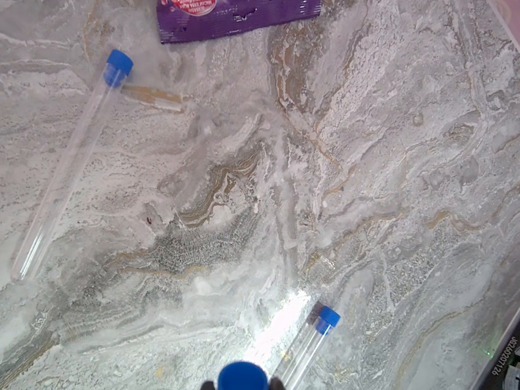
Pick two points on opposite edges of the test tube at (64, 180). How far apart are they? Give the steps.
Real span ≈ 16.1 cm
Edges: (18, 281), (123, 53)
Span in the image = √((123 − 18)² + (281 − 53)²) = 251 px
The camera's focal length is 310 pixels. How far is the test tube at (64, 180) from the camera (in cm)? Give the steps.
Depth = focal length × real span / span in the image = 310 × 16.1 / 251 = 19.9 cm
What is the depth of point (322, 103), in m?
0.268
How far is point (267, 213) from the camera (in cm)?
25.6
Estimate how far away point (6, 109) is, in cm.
20.6
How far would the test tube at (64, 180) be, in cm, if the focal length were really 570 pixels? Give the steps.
Depth = focal length × real span / span in the image = 570 × 16.1 / 251 = 36.6 cm
